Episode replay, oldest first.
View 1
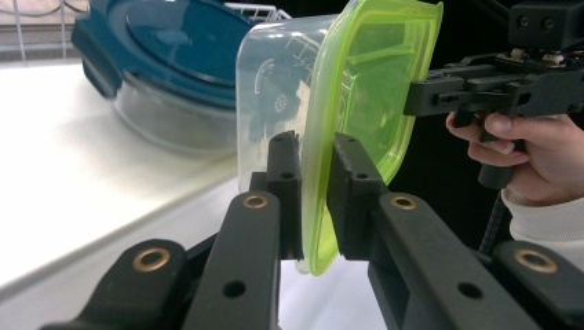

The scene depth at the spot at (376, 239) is 8.3 centimetres.
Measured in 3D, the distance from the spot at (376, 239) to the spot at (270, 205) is 3.2 centimetres.
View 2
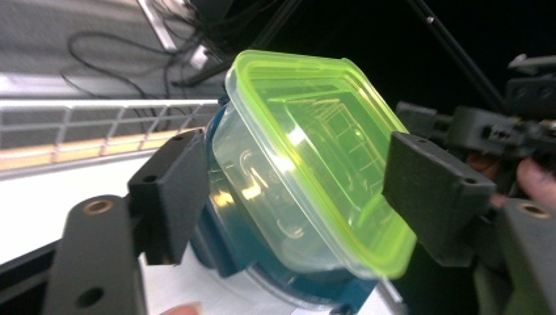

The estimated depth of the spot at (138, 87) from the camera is 135.7 centimetres.
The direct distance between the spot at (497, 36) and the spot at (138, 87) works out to 164.2 centimetres.
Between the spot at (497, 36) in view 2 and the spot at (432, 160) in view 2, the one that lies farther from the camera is the spot at (497, 36) in view 2.
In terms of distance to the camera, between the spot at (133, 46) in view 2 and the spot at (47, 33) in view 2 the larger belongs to the spot at (133, 46) in view 2.
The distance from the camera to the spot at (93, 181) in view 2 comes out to 35.2 centimetres.
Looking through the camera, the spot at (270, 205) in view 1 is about 7.4 centimetres away.
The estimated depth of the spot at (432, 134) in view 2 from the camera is 24.8 centimetres.
